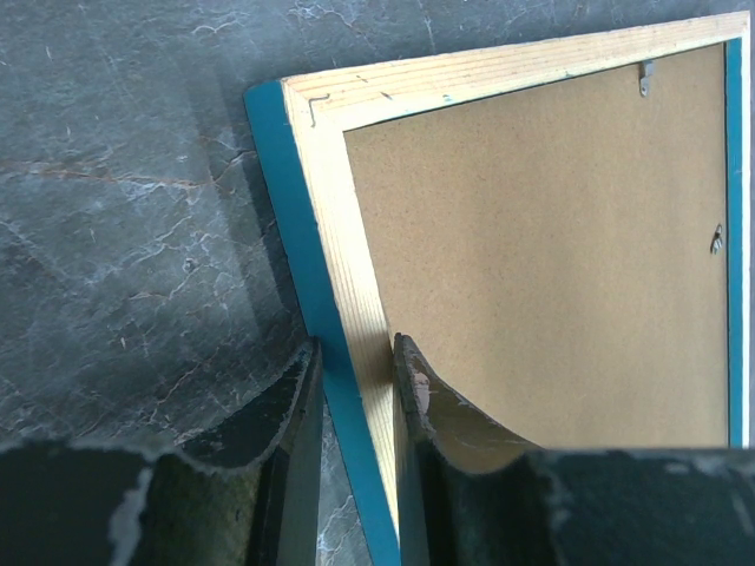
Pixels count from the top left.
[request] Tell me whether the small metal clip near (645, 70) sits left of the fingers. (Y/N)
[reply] N
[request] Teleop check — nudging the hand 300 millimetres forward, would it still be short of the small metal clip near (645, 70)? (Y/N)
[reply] N
